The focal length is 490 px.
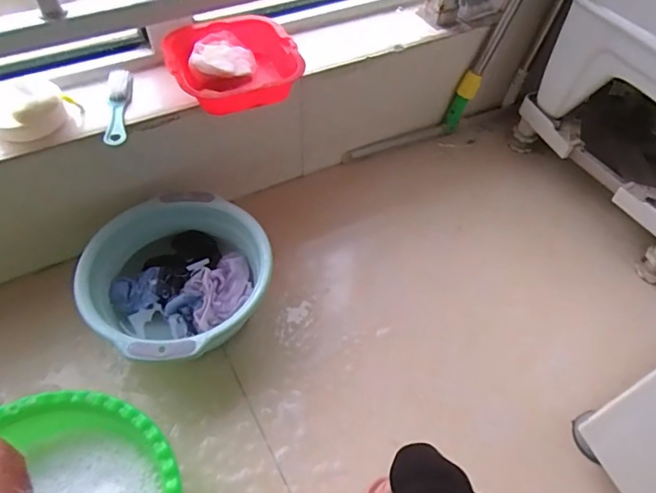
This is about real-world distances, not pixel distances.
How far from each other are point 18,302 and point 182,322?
0.327 metres

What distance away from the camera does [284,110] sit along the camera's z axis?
0.839 metres

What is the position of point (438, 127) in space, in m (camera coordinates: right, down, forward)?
(0.240, -0.255, 1.064)

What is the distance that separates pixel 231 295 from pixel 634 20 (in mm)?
747

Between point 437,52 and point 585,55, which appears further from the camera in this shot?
point 437,52

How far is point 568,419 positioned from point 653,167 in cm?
64.2

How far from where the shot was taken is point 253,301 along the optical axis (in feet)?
2.312

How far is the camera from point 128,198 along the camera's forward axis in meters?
0.888

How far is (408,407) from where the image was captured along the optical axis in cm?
72.1

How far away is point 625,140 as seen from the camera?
1.100m

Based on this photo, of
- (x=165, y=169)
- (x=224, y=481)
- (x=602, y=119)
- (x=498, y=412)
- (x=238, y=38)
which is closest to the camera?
(x=224, y=481)

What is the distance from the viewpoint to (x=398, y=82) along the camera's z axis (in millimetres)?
931

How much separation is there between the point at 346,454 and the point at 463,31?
2.536ft

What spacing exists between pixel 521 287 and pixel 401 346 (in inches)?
9.81

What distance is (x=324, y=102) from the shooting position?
0.878m

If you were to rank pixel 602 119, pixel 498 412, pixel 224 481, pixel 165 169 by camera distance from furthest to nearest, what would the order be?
pixel 602 119 → pixel 165 169 → pixel 498 412 → pixel 224 481

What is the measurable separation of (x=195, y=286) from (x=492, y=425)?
0.494 meters

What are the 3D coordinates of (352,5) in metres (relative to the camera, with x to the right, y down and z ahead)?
(0.049, -0.461, 0.960)

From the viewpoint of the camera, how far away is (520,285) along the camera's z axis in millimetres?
852

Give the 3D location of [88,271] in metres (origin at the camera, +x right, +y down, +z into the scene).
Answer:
(-0.345, 0.037, 0.731)

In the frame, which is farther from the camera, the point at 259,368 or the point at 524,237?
the point at 524,237

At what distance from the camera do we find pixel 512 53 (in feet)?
3.306

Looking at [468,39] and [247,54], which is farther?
[468,39]
